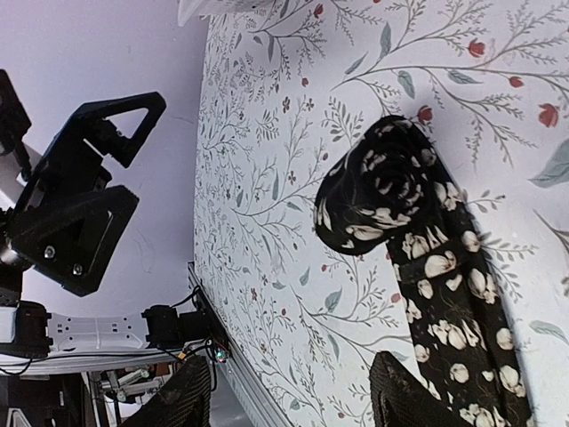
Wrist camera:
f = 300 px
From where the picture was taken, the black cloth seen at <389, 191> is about six inches away.
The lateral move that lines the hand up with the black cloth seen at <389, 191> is two inches right.
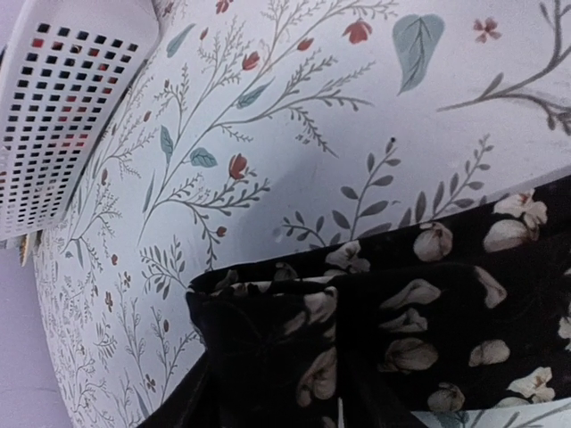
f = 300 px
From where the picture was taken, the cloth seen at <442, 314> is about three inches away.
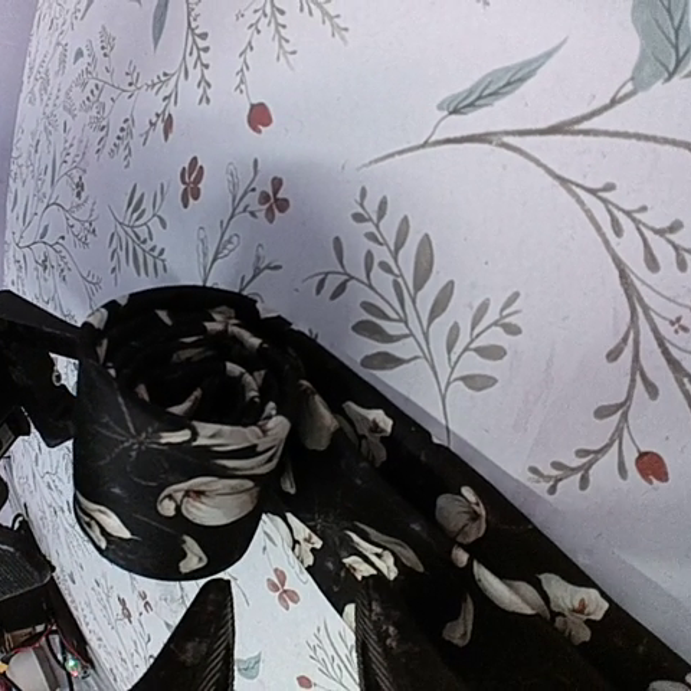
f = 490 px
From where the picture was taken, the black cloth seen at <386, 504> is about four inches away.
